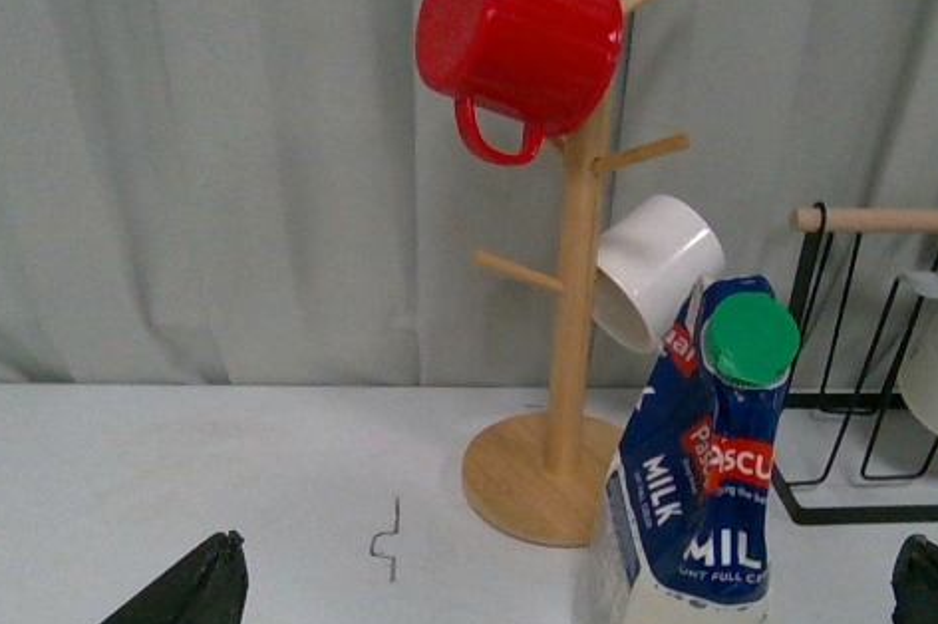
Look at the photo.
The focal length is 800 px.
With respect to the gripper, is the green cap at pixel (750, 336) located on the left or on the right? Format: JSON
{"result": "right"}

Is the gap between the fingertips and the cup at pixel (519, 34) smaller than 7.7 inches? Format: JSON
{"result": false}

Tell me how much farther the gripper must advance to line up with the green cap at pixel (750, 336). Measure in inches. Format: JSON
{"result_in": 6.0}

